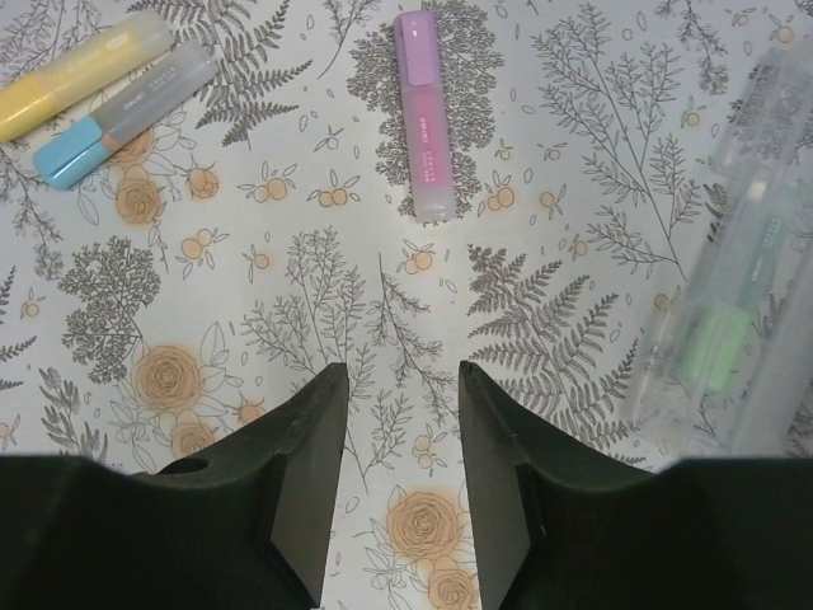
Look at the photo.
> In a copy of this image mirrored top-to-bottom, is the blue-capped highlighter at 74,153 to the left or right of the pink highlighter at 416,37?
Left
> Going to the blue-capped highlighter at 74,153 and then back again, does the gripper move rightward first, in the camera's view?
No
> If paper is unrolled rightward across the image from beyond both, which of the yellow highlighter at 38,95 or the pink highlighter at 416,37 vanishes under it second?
The pink highlighter
